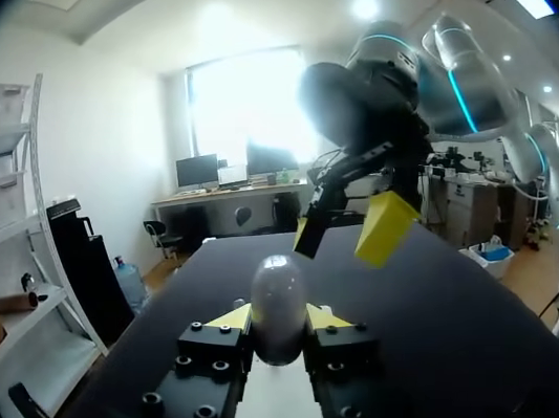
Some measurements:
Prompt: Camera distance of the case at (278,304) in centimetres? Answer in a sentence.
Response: The case at (278,304) sits about 7.6 cm away.

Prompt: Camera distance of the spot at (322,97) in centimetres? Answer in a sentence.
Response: The spot at (322,97) sits about 16.1 cm away.

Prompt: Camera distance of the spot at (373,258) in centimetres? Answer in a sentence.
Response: The spot at (373,258) sits about 11.0 cm away.

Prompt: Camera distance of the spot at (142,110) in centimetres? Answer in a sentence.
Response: The spot at (142,110) sits about 209.2 cm away.

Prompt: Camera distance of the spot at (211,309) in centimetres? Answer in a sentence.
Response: The spot at (211,309) sits about 32.9 cm away.

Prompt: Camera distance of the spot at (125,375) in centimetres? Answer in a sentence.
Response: The spot at (125,375) sits about 17.2 cm away.

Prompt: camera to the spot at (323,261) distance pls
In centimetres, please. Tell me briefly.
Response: 45.5 cm from the camera.

